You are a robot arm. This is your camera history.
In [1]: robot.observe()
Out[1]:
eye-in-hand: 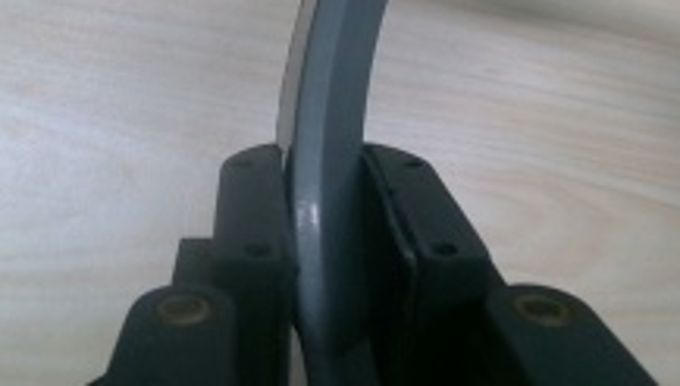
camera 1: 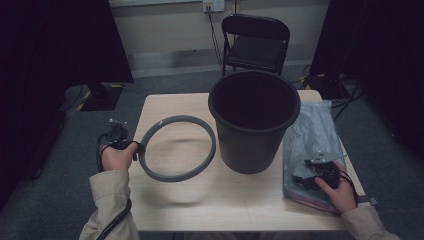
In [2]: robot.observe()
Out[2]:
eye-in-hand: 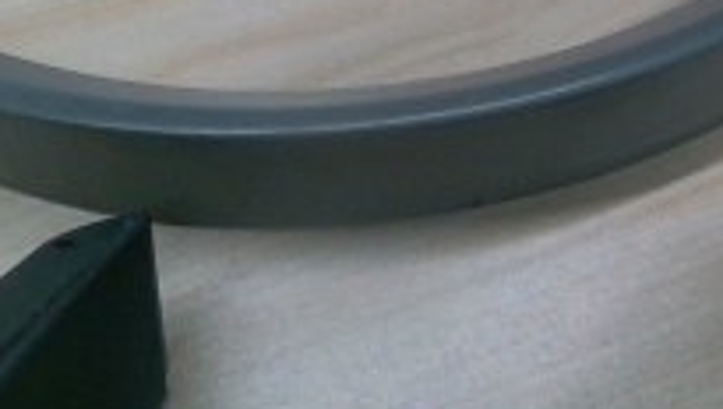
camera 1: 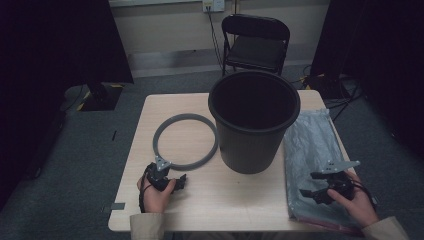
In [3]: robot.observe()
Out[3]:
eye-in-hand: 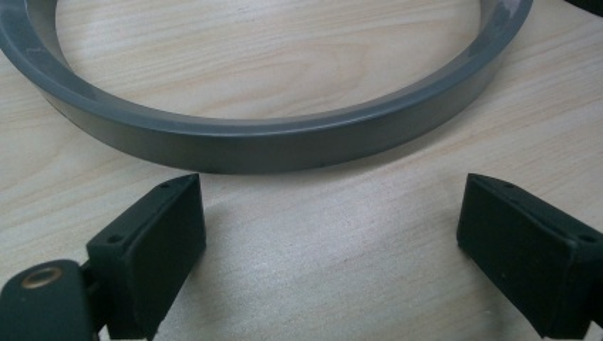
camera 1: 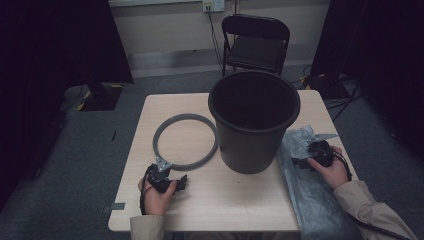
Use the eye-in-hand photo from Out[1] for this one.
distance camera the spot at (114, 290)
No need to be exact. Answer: 187 millimetres
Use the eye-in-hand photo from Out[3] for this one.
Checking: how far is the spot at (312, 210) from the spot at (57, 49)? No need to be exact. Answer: 137 millimetres
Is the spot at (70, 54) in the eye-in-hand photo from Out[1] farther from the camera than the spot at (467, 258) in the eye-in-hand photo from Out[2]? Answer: yes
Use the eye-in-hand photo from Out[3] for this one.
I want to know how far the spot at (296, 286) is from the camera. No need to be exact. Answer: 94 millimetres
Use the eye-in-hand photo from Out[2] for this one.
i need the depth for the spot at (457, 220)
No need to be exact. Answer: 111 millimetres
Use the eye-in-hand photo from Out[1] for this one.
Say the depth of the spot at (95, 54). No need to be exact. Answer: 195 millimetres
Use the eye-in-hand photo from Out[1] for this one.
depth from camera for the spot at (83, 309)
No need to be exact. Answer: 183 millimetres
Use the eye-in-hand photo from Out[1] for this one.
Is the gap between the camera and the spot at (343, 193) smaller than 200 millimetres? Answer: yes
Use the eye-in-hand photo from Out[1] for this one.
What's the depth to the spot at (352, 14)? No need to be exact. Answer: 101 millimetres
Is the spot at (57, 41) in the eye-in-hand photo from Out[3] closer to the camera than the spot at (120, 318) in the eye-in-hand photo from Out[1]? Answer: yes
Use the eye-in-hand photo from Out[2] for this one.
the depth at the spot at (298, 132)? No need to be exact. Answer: 93 millimetres
